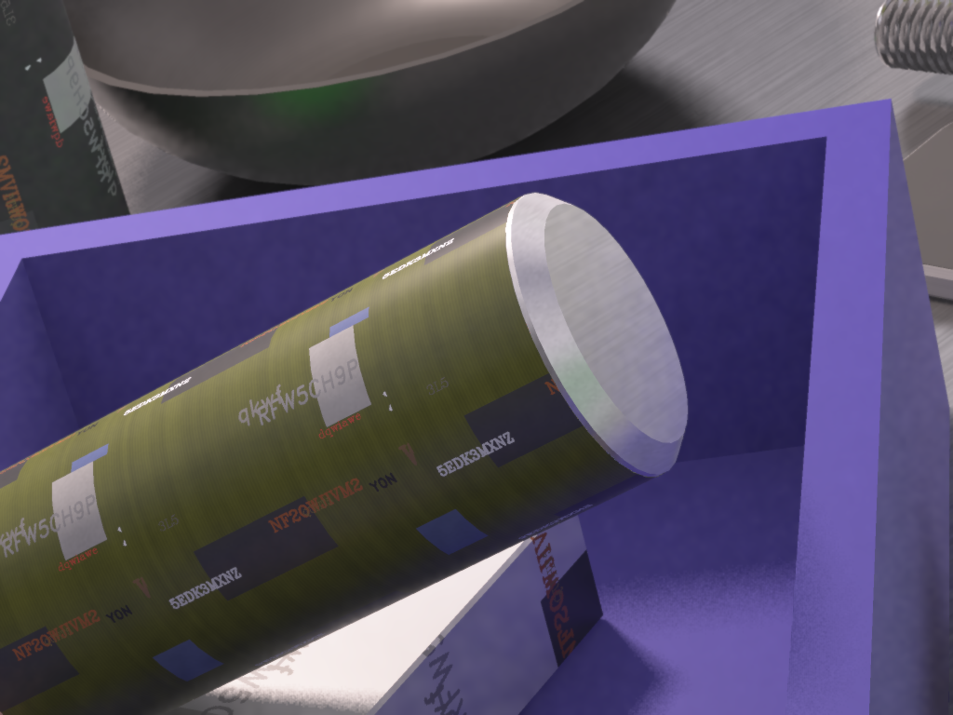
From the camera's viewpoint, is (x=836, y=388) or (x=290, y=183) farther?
(x=290, y=183)

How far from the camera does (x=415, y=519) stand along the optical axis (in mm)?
559

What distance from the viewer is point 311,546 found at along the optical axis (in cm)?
56.4

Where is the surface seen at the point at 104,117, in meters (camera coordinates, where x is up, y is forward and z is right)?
(0.069, 0.960, -0.108)

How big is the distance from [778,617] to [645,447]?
113 millimetres

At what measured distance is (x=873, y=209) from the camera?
2.101ft

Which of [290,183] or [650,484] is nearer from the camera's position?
[650,484]

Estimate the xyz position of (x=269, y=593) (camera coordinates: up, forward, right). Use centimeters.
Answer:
(-4.1, 57.1, -3.6)

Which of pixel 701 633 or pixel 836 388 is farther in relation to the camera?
pixel 701 633

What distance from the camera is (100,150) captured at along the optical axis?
32.88 inches

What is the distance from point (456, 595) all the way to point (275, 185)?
28.0 cm

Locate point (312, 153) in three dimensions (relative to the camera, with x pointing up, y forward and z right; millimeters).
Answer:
(51, 831, -41)

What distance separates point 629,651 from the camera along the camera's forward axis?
0.658m

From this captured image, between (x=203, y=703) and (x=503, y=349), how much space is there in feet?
0.380

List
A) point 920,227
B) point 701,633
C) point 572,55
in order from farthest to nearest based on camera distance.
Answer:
1. point 572,55
2. point 920,227
3. point 701,633

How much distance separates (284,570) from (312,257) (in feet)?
0.478

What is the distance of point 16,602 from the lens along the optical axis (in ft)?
1.914

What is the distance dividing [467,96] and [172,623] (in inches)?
10.69

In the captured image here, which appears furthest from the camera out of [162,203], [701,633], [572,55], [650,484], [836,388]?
[162,203]

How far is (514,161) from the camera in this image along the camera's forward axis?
695mm

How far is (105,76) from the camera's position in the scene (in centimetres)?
84.7

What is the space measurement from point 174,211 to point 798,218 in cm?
13.4

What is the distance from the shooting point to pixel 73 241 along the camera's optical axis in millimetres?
712
